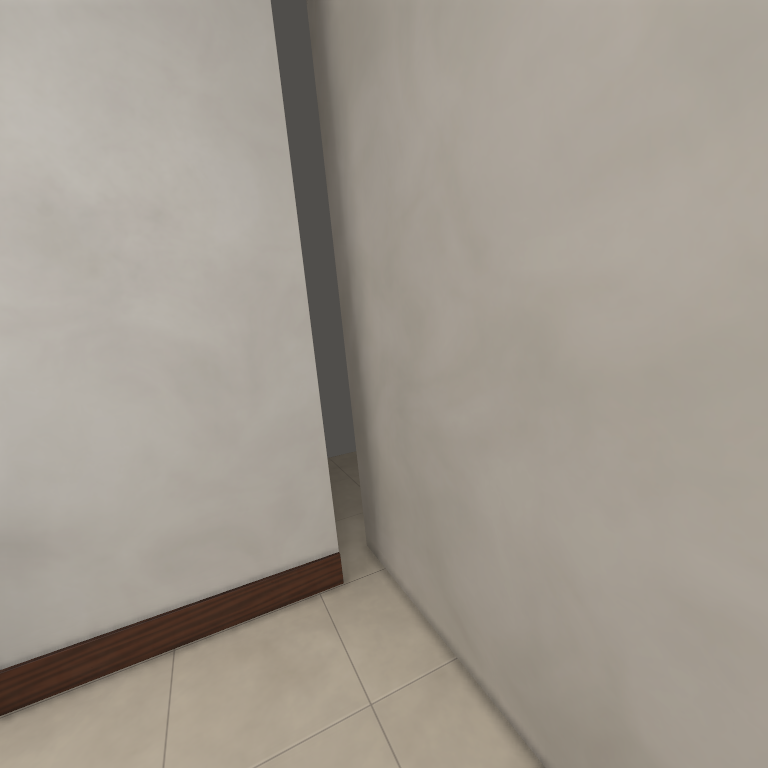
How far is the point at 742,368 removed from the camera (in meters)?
0.427

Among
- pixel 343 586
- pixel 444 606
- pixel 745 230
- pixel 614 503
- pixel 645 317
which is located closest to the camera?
pixel 745 230

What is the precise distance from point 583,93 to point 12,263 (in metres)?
1.364

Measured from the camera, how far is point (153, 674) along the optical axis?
3.887 feet

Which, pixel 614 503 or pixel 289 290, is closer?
pixel 614 503

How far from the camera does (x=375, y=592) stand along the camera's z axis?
4.766ft

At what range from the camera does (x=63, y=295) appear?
1071 mm

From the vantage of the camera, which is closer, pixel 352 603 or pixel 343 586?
pixel 352 603

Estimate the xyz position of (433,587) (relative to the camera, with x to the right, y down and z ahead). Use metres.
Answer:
(0.157, 0.645, 1.210)

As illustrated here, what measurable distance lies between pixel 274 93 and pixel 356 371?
0.978 metres

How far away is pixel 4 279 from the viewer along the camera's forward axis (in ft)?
3.333

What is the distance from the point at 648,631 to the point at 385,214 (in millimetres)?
1102

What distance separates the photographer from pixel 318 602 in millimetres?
1429

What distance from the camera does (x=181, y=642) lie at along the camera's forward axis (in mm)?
1283

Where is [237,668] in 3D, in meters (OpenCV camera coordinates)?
(-0.451, 0.877, 1.177)

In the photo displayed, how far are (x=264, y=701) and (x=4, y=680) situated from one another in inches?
29.59

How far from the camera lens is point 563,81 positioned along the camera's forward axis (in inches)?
22.27

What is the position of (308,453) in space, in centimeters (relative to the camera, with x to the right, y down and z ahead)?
(-28.1, 25.8, 142.0)

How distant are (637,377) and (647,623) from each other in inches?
14.76

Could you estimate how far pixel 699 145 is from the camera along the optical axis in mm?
432

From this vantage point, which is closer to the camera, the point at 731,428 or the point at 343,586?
the point at 731,428

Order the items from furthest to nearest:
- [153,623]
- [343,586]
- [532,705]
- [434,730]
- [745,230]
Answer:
[343,586] > [153,623] > [434,730] > [532,705] > [745,230]

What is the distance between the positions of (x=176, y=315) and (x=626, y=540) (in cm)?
127.2
